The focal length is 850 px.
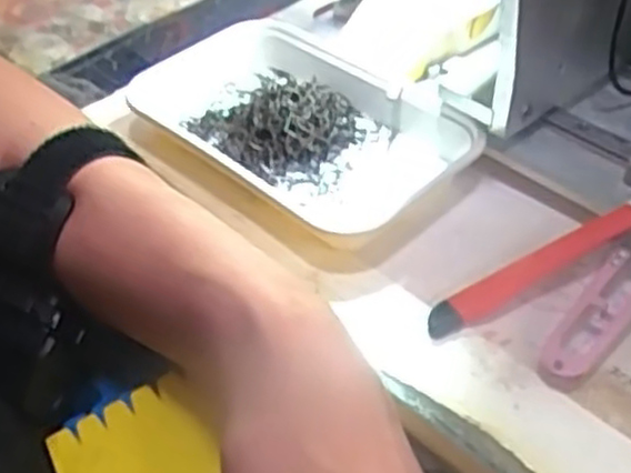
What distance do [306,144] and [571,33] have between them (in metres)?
0.136

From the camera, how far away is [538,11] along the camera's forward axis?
0.371m

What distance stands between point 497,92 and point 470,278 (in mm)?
90

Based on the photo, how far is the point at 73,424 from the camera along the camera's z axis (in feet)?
1.059

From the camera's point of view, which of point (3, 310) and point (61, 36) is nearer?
point (3, 310)

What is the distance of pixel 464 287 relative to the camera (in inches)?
13.99

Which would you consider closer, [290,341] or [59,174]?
[290,341]

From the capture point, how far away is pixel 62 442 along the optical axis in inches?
12.60

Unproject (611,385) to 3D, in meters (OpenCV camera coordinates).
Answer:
(0.114, 0.057, 0.324)

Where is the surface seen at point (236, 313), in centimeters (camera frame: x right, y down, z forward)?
(-2.6, 2.5, 27.4)

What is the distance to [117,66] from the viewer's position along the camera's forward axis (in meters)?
0.513

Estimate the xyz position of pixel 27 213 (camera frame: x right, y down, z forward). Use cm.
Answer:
(-10.6, -0.8, 31.4)

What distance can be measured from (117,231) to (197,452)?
0.086 m

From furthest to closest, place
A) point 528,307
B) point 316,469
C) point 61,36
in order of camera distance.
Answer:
point 61,36
point 528,307
point 316,469

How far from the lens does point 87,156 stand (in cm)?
32.3

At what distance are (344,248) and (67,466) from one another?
0.488 feet

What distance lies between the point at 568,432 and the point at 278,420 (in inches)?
4.57

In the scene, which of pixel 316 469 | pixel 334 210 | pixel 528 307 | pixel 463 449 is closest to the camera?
pixel 316 469

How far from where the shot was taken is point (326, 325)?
27.9 cm

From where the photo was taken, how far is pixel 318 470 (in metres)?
0.252

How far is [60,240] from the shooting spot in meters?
0.307

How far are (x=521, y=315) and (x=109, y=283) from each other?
168 mm
